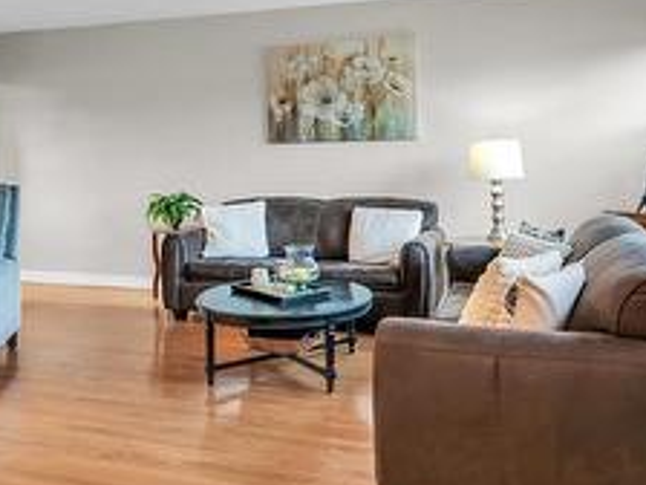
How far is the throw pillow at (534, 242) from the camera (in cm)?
323.0
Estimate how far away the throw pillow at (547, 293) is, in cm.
215.4
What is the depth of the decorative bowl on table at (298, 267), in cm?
354.3
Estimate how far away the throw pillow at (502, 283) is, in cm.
260.0
